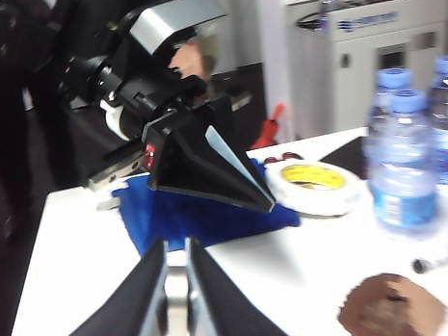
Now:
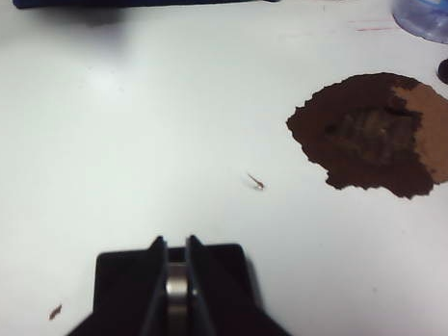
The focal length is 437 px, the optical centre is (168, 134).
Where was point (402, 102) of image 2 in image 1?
[395, 291]
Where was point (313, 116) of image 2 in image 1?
[350, 311]
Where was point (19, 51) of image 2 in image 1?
hidden
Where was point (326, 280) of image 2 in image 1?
out of view
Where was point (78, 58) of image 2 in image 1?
hidden
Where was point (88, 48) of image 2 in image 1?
hidden
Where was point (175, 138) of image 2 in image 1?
out of view
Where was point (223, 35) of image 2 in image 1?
[277, 260]
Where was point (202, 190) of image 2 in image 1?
out of view
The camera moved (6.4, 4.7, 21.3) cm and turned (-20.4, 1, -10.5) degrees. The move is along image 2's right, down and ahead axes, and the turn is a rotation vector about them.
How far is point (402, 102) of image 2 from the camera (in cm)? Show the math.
Same point in image 1: (395, 291)
Lens distortion: small
With the camera's turn undone = (395, 291) rotated by (20.4, -1, 10.5) degrees = (353, 164)
Shift in y = 164 − 102 = 62 px
Pixels from centre = 164 − 134 = 30 px
Depth = (focal length × move down − pixels from centre × move ahead) ÷ shift = (437 × 4.7 − 30 × 21.3) ÷ 62 = (2053.9 − 639) ÷ 62 = 1414.9 ÷ 62 = 22.8 cm
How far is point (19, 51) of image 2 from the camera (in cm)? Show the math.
Same point in image 1: hidden, so can't triangulate
Estimated depth ≈ 28.6 cm
